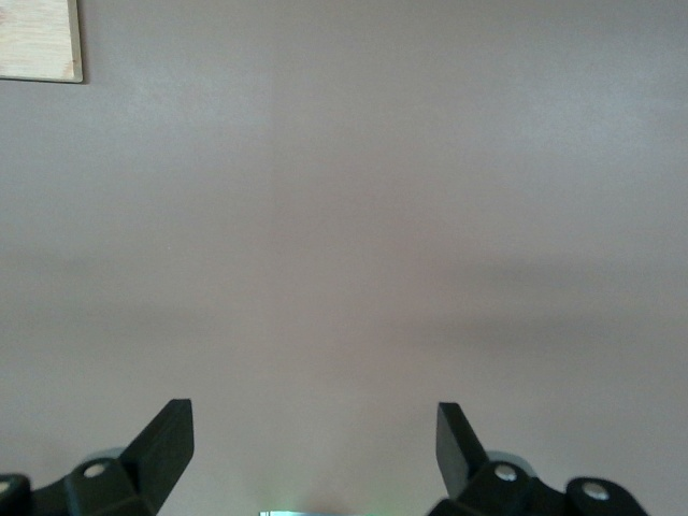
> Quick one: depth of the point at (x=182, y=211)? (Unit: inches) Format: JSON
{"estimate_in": 21.5}
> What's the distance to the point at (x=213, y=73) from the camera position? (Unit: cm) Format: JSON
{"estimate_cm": 50.6}
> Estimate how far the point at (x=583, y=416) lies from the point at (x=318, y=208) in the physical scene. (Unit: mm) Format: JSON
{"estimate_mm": 489}
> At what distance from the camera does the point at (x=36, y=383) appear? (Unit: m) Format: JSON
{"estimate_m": 0.609}
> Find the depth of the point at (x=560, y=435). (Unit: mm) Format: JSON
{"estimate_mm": 612}
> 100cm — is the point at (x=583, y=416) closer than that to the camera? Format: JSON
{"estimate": true}
